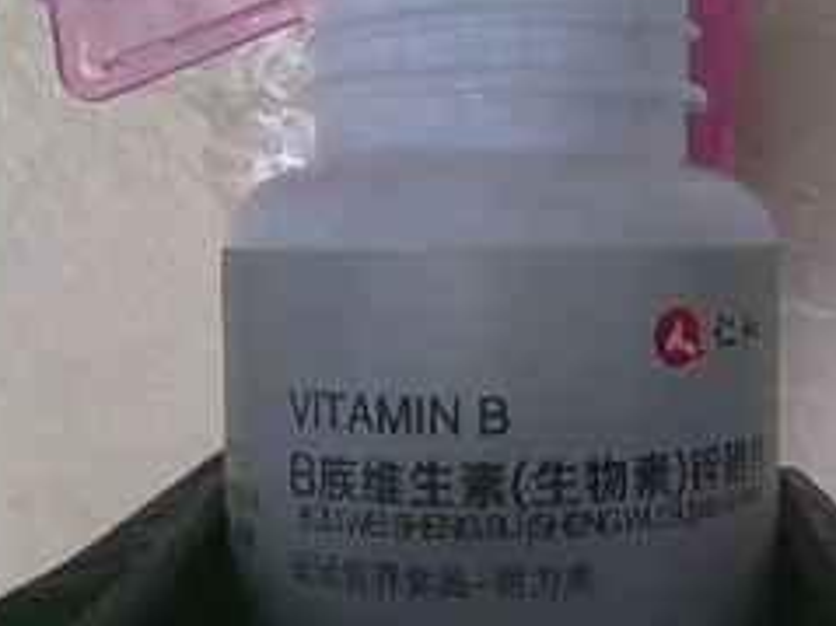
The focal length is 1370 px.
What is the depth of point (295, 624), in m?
0.092
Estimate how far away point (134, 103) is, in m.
0.185
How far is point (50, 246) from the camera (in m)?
0.200
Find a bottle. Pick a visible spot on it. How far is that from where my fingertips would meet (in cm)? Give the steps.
Where the fingertips would meet: pixel (513, 474), depth ≈ 14.8 cm
Bottle: pixel (501, 316), depth ≈ 10.1 cm
Forward = object depth - fingertip depth = 10.1 - 14.8 = -4.7 cm
Right of the fingertips ≈ 0.2 cm
Down from the fingertips ≈ -1.9 cm
Straight-line distance = sqrt(forward^2 + right^2 + down^2) = sqrt((-4.7)^2 + 0.2^2 + (-1.9)^2) = 5.1 cm
